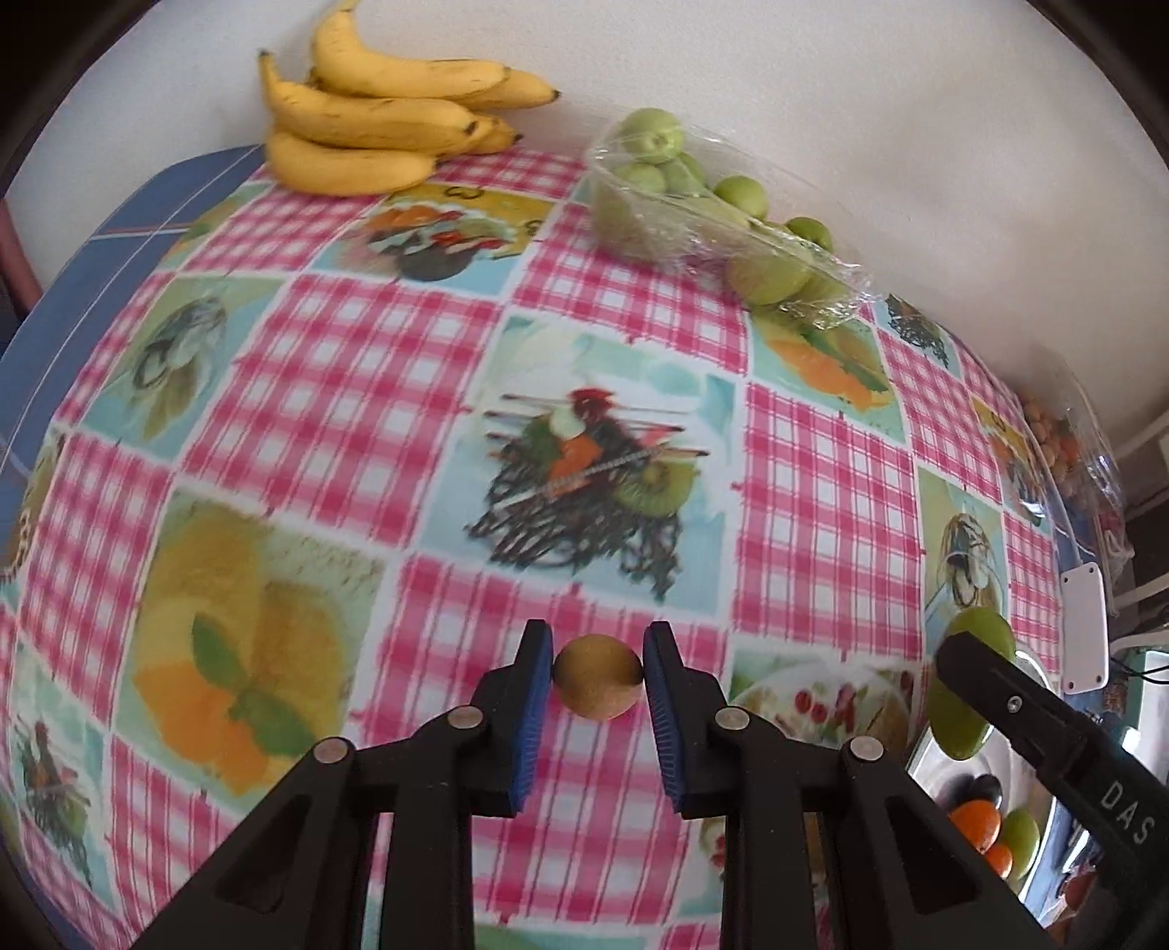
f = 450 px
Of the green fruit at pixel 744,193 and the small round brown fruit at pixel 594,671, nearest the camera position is the small round brown fruit.
